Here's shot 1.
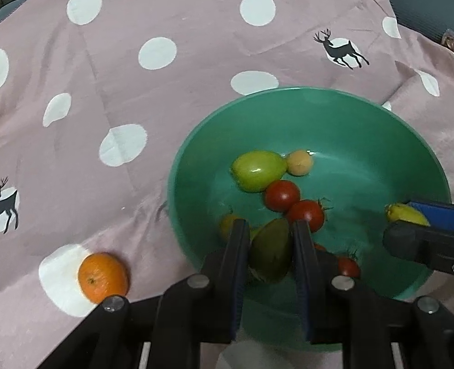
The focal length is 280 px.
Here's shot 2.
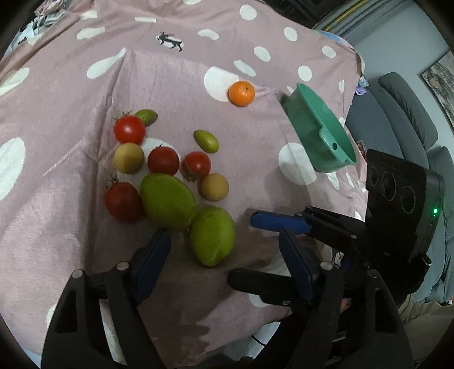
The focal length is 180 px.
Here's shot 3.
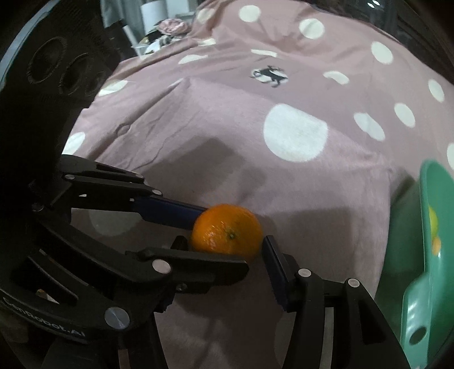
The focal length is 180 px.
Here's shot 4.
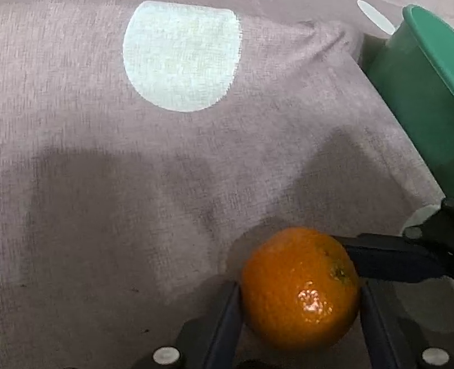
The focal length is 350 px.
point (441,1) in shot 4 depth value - 0.48 metres
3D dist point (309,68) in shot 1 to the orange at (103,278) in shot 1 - 0.41 metres
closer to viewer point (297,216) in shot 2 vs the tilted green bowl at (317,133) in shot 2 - point (297,216) in shot 2
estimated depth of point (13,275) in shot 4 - 0.10 metres
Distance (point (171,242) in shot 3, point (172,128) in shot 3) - 0.13 metres
